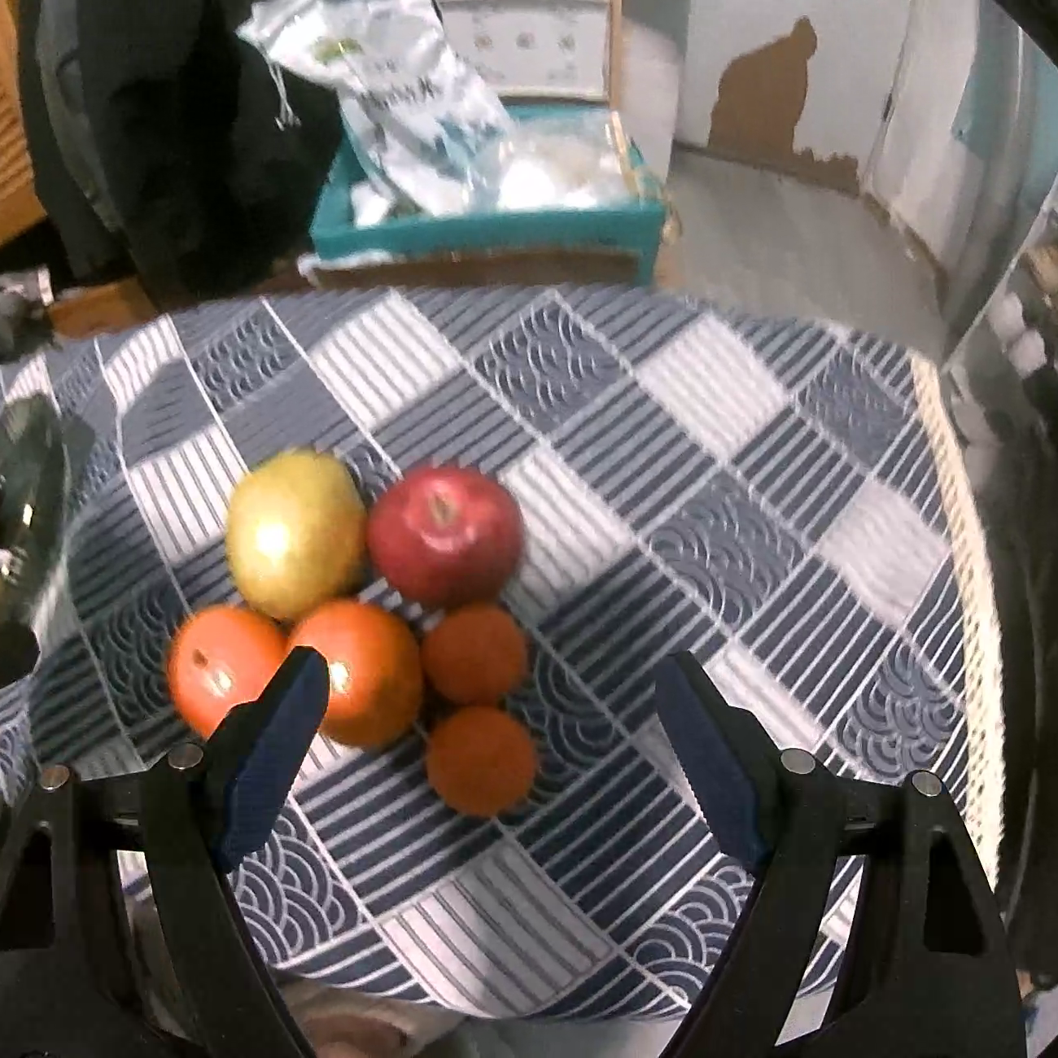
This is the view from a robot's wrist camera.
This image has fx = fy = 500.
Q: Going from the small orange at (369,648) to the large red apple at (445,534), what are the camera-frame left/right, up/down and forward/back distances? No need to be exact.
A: 29mm right / 44mm up / 18mm forward
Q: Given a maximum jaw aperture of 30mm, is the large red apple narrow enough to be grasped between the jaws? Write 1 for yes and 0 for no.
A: 0
